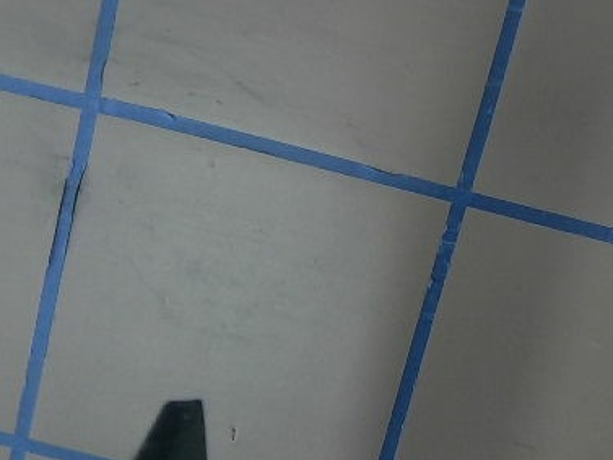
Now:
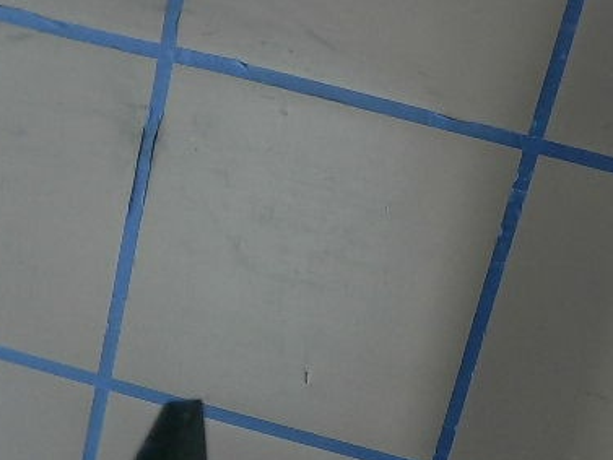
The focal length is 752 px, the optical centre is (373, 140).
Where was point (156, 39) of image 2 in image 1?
[80, 89]
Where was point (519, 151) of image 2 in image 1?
[447, 204]
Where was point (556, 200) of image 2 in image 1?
[484, 252]
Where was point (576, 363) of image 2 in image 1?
[505, 414]
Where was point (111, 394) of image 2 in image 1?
[28, 456]
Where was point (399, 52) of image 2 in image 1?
[328, 105]
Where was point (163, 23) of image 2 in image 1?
[87, 73]
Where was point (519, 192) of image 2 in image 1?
[448, 244]
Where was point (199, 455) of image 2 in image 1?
on the gripper
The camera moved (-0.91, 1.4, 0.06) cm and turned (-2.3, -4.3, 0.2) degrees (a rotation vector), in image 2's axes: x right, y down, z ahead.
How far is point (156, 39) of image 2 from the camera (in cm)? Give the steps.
Same point in image 1: (80, 89)
Lens distortion: small
Corrected for the turn = (80, 89) rotated by (2.3, 4.3, -0.2) degrees = (142, 61)
Parallax in y = 61 - 39 = 22 px
Pixels from centre = 61 - 140 = -79 px
Depth = (focal length * move down - pixels from centre * move ahead) / parallax = (752 * 1.4 - (-79) * 0.06) / 22 = (1052.8 - (-4.74)) / 22 = 1057.54 / 22 = 48.1 cm
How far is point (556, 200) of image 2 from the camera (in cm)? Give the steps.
Same point in image 1: (484, 252)
Lens distortion: small
Corrected for the turn = (484, 252) rotated by (2.3, 4.3, -0.2) degrees = (542, 222)
Parallax in y = 222 - 200 = 22 px
Pixels from centre = 222 - 140 = 82 px
Depth = (focal length * move down - pixels from centre * move ahead) / parallax = (752 * 1.4 - 82 * 0.06) / 22 = (1052.8 - 4.92) / 22 = 1047.88 / 22 = 47.6 cm
